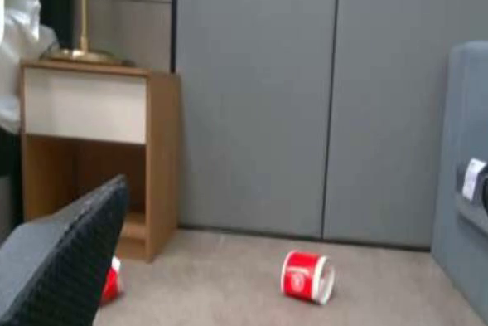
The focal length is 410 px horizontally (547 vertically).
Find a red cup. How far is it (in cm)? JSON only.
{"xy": [308, 273], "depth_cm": 106.1}
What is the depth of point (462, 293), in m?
1.12
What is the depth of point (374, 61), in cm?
139.5
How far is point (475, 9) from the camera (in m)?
1.34
